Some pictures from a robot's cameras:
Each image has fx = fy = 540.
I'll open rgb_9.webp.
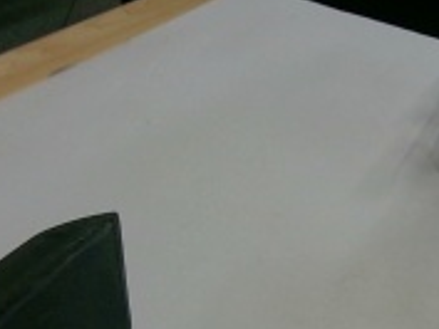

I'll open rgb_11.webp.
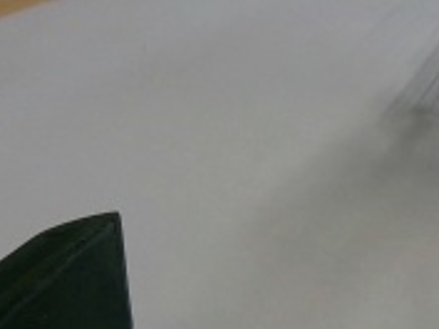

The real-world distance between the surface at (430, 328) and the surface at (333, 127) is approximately 164 mm.
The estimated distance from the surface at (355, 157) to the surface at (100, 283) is 279 mm.
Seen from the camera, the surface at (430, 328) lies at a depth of 239 mm.
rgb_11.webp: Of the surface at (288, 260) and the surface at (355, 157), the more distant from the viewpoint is the surface at (355, 157).
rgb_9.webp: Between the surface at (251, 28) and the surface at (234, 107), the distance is 152 mm.
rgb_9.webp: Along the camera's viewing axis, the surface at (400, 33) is 564 mm out.
